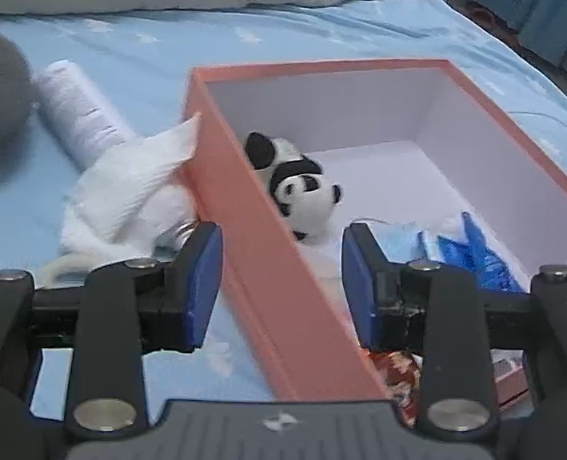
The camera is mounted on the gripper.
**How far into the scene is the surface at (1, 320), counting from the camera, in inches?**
3.3 inches

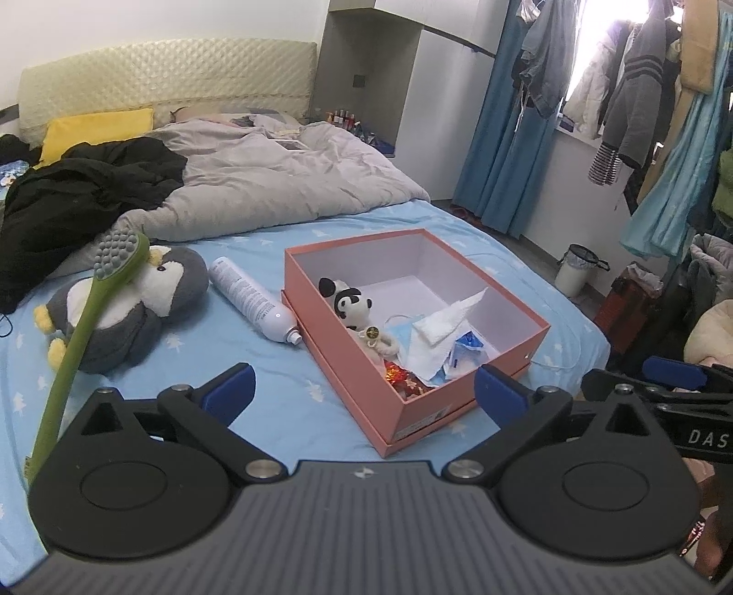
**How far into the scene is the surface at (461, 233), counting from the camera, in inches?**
39.8 inches

